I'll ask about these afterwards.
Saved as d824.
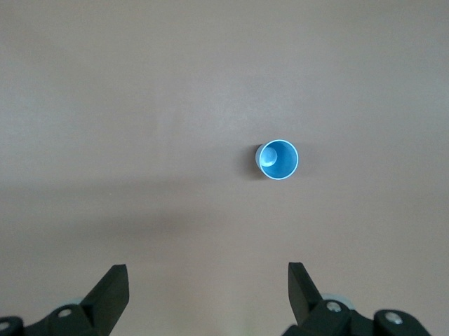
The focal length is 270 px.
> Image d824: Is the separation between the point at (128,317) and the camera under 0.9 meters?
yes
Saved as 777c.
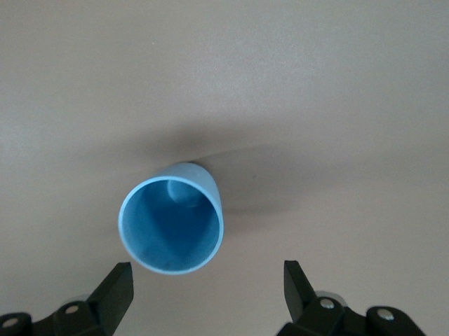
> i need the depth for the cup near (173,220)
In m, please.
0.284 meters
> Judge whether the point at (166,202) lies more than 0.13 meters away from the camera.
yes
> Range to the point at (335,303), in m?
0.105 meters
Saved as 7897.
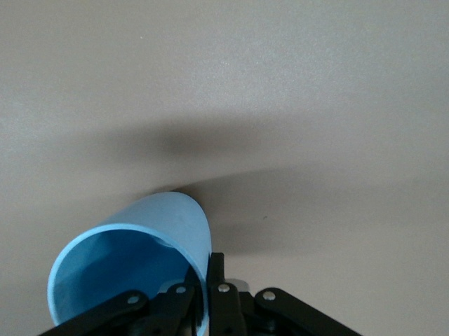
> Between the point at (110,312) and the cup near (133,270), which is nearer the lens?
the point at (110,312)
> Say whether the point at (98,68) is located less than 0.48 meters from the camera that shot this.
yes
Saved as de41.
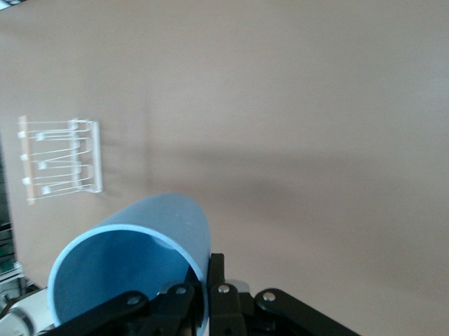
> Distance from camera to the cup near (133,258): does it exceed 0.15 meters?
yes
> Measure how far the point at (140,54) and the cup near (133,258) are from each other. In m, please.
0.642 meters
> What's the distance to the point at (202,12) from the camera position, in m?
0.590 meters
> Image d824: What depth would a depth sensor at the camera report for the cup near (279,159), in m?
0.620 meters
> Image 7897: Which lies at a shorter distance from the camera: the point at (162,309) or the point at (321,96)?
the point at (162,309)
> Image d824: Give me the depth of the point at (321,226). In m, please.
0.668 meters
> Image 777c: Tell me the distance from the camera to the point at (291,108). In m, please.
0.286 meters
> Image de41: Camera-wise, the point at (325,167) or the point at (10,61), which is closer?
the point at (325,167)
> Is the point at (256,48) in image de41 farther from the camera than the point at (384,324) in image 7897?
yes
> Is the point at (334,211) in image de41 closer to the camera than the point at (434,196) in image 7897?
no
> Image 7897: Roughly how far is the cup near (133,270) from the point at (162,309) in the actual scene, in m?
0.100 meters
